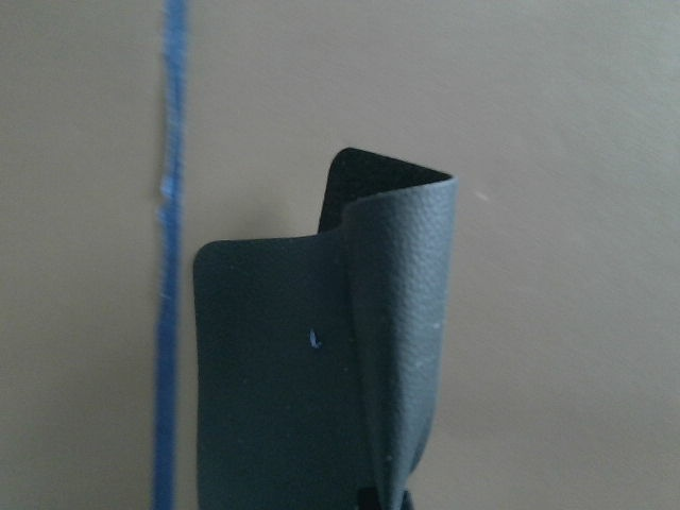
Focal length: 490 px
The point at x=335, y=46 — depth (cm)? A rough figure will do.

~19 cm

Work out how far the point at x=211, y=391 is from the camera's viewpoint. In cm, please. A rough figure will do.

~18 cm

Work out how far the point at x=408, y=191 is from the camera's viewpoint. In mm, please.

~107 mm

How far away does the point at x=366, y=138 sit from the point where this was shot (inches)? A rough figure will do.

~7 in

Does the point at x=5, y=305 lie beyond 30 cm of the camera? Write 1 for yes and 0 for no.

0

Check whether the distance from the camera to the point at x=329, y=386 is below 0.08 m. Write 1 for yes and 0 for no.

0

